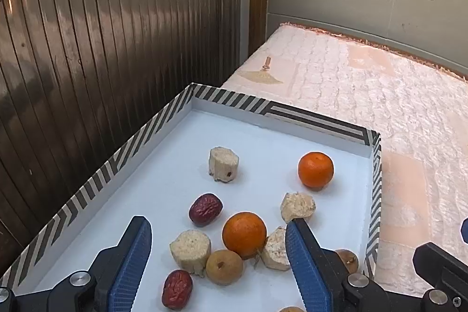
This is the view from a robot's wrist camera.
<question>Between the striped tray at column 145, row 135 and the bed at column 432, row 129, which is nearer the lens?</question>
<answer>the striped tray</answer>
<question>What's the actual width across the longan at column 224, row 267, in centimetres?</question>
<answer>2.6 cm</answer>
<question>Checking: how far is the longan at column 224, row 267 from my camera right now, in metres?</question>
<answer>0.182 m</answer>
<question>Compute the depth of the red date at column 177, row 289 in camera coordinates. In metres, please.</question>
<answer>0.176 m</answer>
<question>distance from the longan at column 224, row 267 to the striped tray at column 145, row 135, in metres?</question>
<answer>0.153 m</answer>
